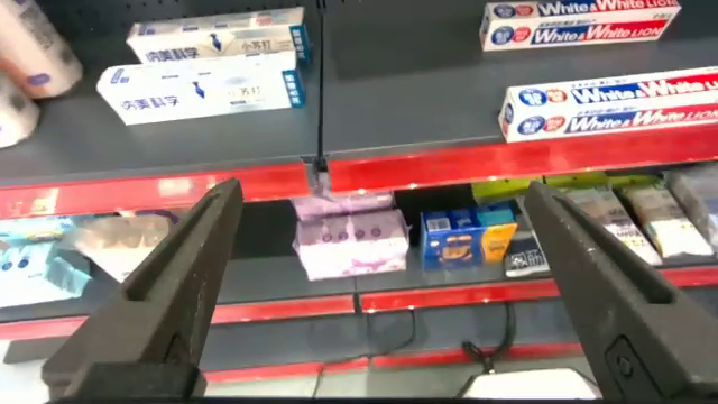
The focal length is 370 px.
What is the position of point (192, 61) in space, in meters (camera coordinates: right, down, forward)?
(-0.187, -0.163, 0.413)

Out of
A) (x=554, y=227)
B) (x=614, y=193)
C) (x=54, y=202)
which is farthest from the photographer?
(x=614, y=193)

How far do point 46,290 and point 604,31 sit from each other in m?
1.039

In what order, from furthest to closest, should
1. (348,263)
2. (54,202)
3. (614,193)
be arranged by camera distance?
(614,193) → (348,263) → (54,202)

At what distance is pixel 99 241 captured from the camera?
62.4cm

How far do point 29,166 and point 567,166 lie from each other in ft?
1.944

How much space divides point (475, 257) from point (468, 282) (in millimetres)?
52

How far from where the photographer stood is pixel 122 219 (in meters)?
0.658

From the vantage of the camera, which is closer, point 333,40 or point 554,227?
point 554,227

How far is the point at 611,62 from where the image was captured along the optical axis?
0.435m

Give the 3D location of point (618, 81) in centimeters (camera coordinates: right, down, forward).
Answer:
(25.7, -12.4, 36.5)

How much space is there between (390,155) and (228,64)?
0.205m

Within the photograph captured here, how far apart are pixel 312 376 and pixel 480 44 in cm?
100.3

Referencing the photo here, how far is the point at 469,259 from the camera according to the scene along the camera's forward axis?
71.6cm

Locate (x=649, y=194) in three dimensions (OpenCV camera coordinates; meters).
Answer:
(0.623, -0.026, 0.790)

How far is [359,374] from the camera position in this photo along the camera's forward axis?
111.0 centimetres

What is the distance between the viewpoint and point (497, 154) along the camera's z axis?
387mm

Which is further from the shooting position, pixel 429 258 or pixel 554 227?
pixel 429 258

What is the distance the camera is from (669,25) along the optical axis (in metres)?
0.464

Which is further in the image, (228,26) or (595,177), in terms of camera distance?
(595,177)

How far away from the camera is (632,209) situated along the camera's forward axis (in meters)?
0.798

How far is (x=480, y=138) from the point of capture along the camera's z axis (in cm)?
38.7

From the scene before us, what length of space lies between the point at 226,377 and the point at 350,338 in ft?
1.195
